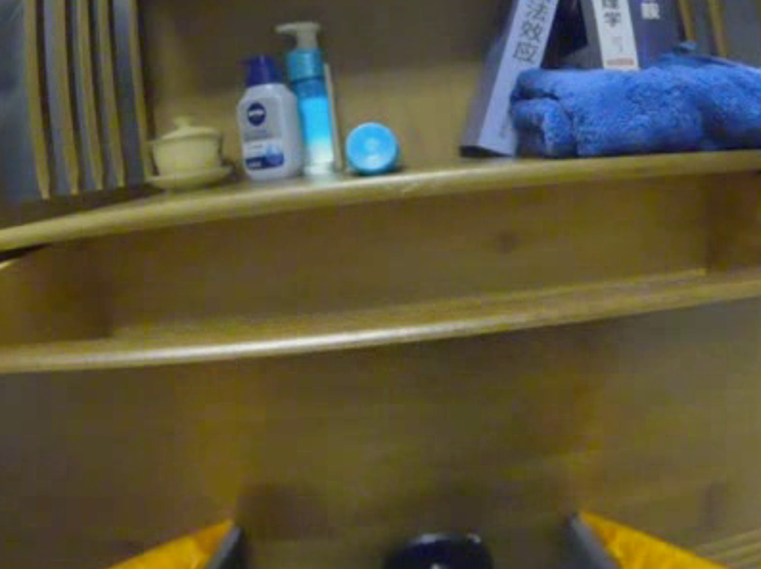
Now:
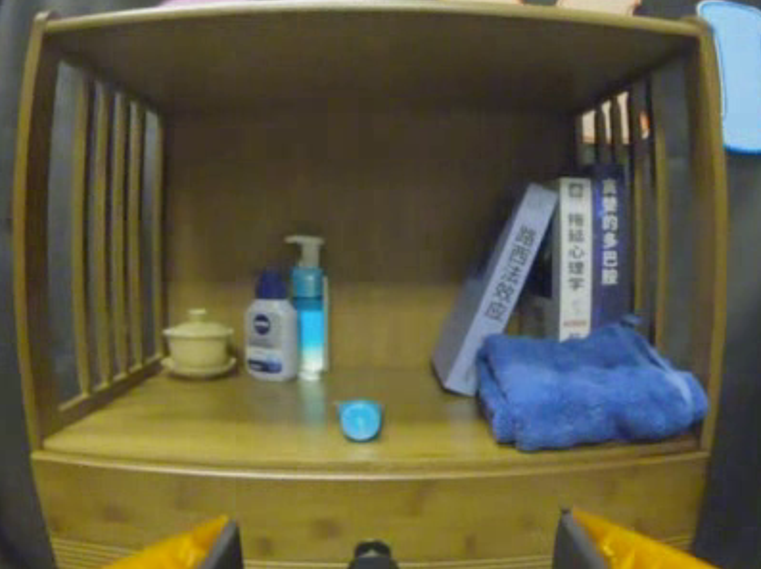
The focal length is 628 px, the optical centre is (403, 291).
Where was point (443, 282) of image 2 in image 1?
[462, 62]
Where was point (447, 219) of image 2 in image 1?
[458, 5]
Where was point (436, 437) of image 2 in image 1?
[471, 168]
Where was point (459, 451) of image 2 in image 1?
[506, 168]
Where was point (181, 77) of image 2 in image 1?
out of view
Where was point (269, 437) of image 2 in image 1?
[261, 190]
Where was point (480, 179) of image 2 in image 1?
out of view
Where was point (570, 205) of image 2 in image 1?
out of view
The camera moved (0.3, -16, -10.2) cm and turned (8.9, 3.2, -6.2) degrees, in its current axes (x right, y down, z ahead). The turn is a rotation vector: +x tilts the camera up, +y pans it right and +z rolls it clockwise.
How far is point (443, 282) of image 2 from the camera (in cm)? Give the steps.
Match in image 1: (462, 62)
Lens distortion: too large to triangulate
Depth by eye ~ 80.0 cm
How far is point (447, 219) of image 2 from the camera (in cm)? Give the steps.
Match in image 1: (458, 5)
Lens distortion: too large to triangulate
Depth by eye ~ 79.6 cm
